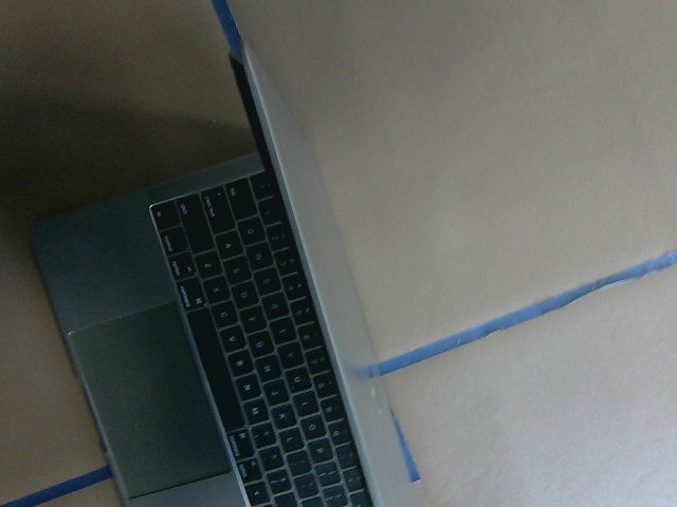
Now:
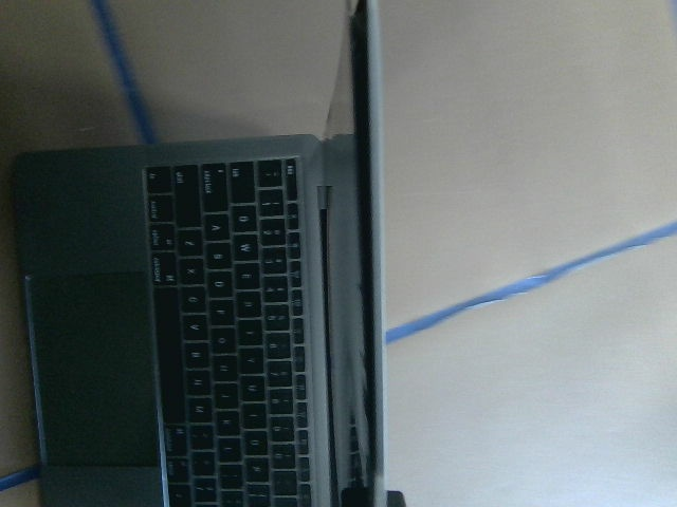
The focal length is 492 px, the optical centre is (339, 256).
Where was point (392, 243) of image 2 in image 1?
[513, 223]
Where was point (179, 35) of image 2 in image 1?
[297, 25]
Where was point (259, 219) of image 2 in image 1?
moved
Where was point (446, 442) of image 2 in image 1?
[571, 424]
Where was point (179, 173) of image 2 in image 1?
moved
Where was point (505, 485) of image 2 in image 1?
[633, 470]
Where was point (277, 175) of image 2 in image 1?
moved
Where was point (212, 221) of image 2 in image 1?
moved
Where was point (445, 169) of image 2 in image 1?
[568, 145]
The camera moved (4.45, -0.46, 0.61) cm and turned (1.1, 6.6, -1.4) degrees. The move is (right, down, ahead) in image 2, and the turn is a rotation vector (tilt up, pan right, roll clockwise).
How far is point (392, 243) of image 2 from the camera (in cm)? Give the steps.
Same point in image 1: (513, 223)
Lens distortion: small
With the camera's turn undone = (513, 223) rotated by (-1.1, -6.6, 1.4) degrees = (452, 237)
Parallax in x = 452 - 392 = 60 px
Pixels from centre = 452 - 339 = 113 px
Depth = (focal length × move right - pixels from centre × move ahead) / parallax = (492 × 4.45 - 113 × 0.61) / 60 = (2189.4 - 68.93) / 60 = 2120.47 / 60 = 35.3 cm
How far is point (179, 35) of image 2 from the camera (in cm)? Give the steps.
Same point in image 1: (297, 25)
Lens distortion: small
With the camera's turn undone = (297, 25) rotated by (-1.1, -6.6, 1.4) degrees = (245, 31)
Parallax in x = 245 - 179 = 66 px
Pixels from centre = 245 - 339 = -94 px
Depth = (focal length × move right - pixels from centre × move ahead) / parallax = (492 × 4.45 - (-94) × 0.61) / 66 = (2189.4 - (-57.34)) / 66 = 2246.74 / 66 = 34.0 cm
